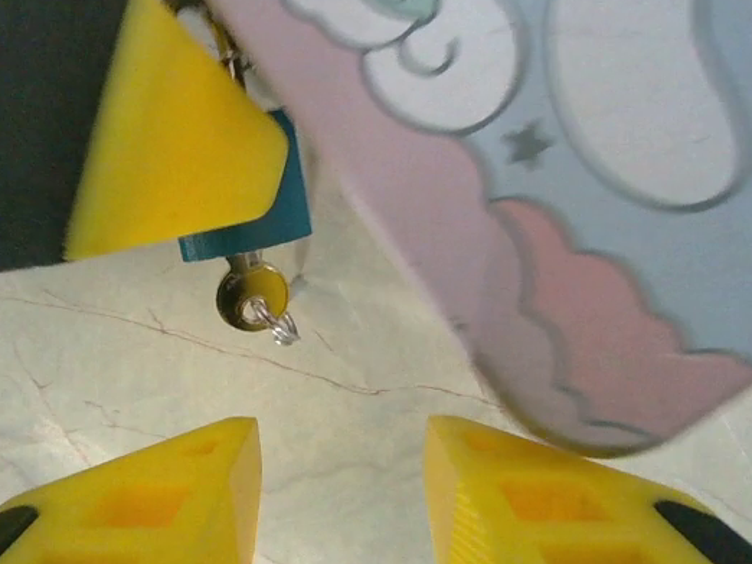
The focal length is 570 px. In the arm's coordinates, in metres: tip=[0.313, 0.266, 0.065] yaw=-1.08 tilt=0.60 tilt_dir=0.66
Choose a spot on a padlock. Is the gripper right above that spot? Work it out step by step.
Padlock: at (288, 220)
Where the gripper would land: (363, 396)
Error right in the picture ≈ -0.010 m
Error up in the picture ≈ 0.038 m
Picture right, in the arm's axes = (cos(yaw), sin(yaw)) = (cos(-1.08), sin(-1.08)) = (0.471, -0.882)
Picture up, in the arm's axes = (-sin(yaw), cos(yaw)) = (0.882, 0.471)
Move = error right * picture right + error up * picture up = -0.010 * (0.471, -0.882) + 0.038 * (0.882, 0.471) = (0.029, 0.027) m
Goal = tip + move = (0.313, 0.266) + (0.029, 0.027) = (0.342, 0.293) m
Distance to move = sqrt(0.029^2 + 0.027^2) = 0.040 m
Lined up (within 0.02 m)? 0.040 >= 0.02, so no
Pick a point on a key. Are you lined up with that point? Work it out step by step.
Key: at (248, 294)
Where the gripper would land: (363, 396)
Error right in the picture ≈ -0.019 m
Error up in the picture ≈ 0.025 m
Picture right, in the arm's axes = (cos(yaw), sin(yaw)) = (cos(-1.08), sin(-1.08)) = (0.471, -0.882)
Picture up, in the arm's axes = (-sin(yaw), cos(yaw)) = (0.882, 0.471)
Move = error right * picture right + error up * picture up = -0.019 * (0.471, -0.882) + 0.025 * (0.882, 0.471) = (0.013, 0.029) m
Goal = tip + move = (0.313, 0.266) + (0.013, 0.029) = (0.326, 0.295) m
Distance to move = sqrt(0.013^2 + 0.029^2) = 0.032 m
Lined up (within 0.02 m)? 0.032 >= 0.02, so no
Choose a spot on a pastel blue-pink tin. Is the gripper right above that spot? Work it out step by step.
Pastel blue-pink tin: at (555, 102)
Where the gripper would land: (363, 396)
Error right in the picture ≈ 0.029 m
Error up in the picture ≈ 0.046 m
Picture right, in the arm's axes = (cos(yaw), sin(yaw)) = (cos(-1.08), sin(-1.08)) = (0.471, -0.882)
Picture up, in the arm's axes = (-sin(yaw), cos(yaw)) = (0.882, 0.471)
Move = error right * picture right + error up * picture up = 0.029 * (0.471, -0.882) + 0.046 * (0.882, 0.471) = (0.054, -0.004) m
Goal = tip + move = (0.313, 0.266) + (0.054, -0.004) = (0.367, 0.262) m
Distance to move = sqrt(0.054^2 + (-0.004)^2) = 0.054 m
Lined up (within 0.02 m)? 0.054 >= 0.02, so no
